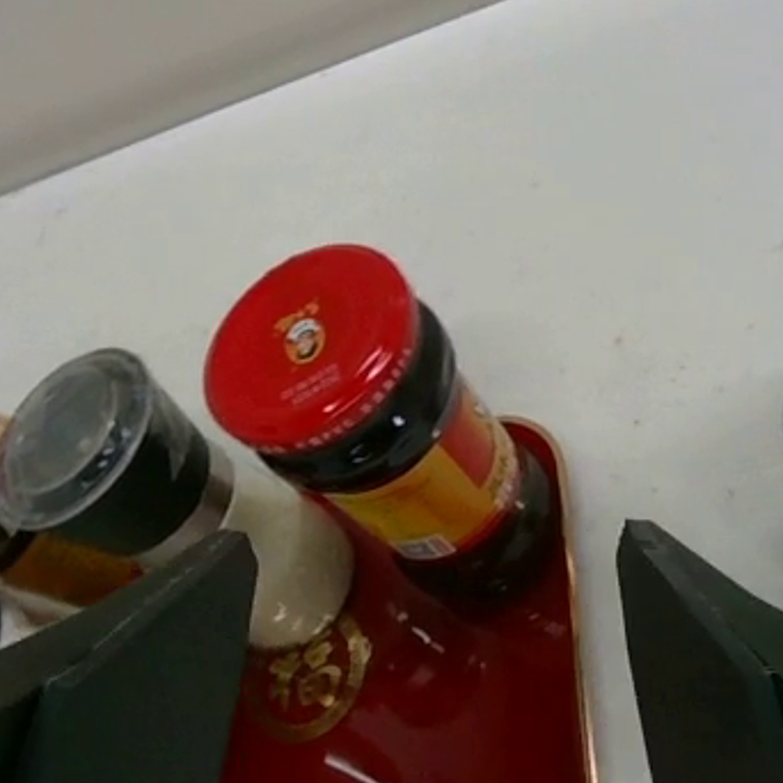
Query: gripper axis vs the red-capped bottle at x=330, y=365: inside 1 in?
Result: no
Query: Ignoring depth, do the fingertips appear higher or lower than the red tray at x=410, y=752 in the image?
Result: higher
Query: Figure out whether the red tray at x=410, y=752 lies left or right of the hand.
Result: left
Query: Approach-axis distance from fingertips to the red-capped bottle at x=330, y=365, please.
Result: 8.5 cm
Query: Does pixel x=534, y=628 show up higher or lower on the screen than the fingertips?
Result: lower
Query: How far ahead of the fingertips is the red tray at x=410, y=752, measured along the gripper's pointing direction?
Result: 3.7 cm
